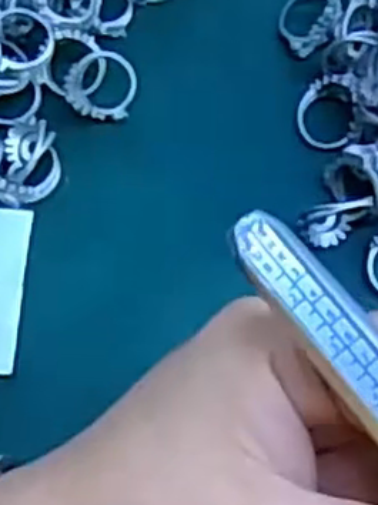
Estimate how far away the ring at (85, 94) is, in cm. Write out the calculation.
Endpoints: (62, 85), (137, 85)
Physical span ≈ 2.4 cm
Span in pixels = 137 − 62 = 75 px
Focal length ≈ 960 px
Distance from the camera = focal length × physical span / span in pixels = 960 × 2.4 / 75 = 30.7 cm
